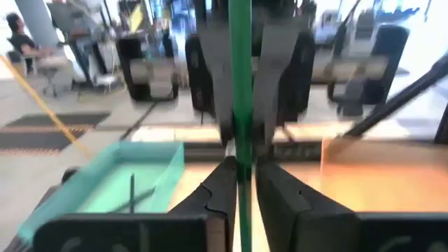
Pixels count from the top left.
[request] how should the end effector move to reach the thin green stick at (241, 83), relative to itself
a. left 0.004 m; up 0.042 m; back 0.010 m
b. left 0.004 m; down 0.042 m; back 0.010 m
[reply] a
